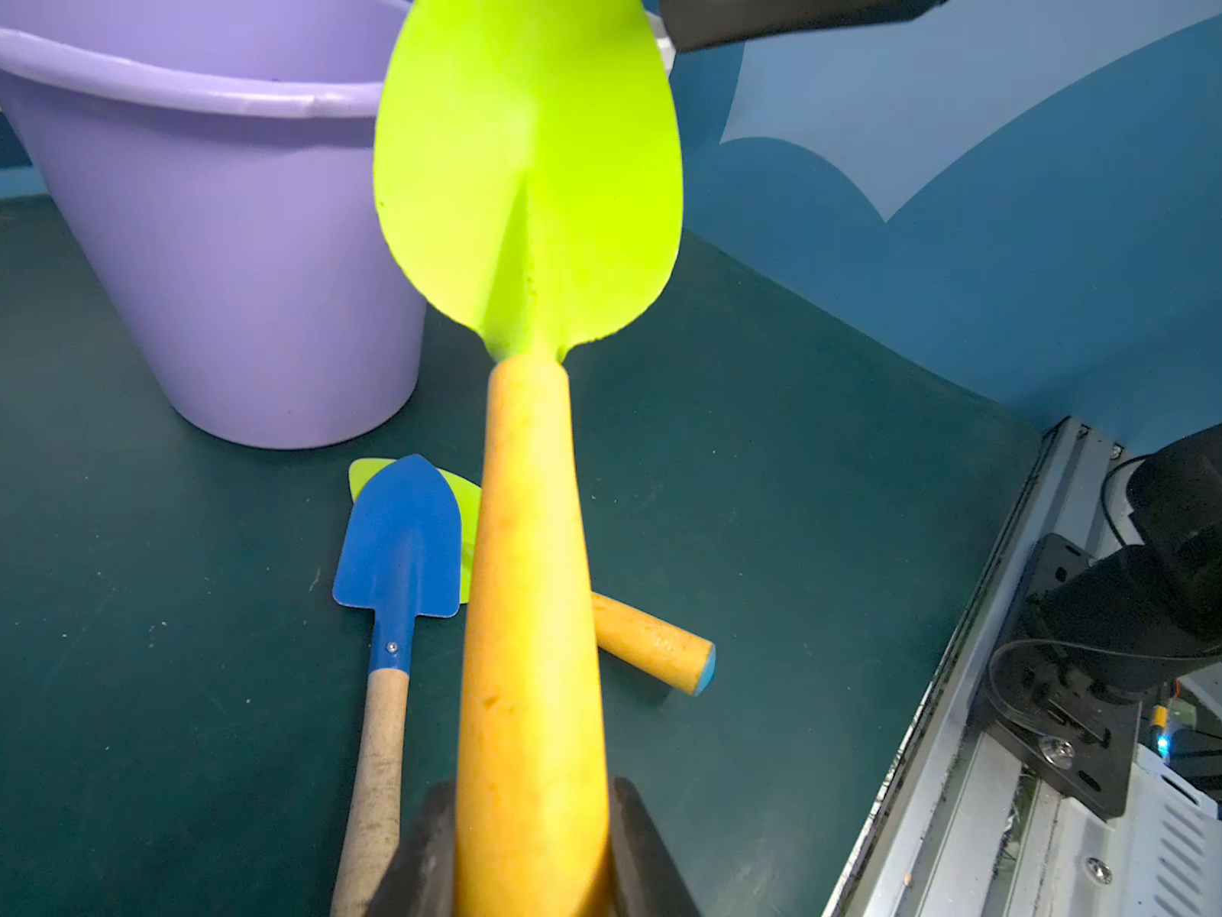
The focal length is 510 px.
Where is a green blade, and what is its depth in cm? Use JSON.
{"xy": [528, 186], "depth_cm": 12.8}
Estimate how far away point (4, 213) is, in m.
0.380
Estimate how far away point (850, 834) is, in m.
0.229
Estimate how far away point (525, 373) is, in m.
0.110
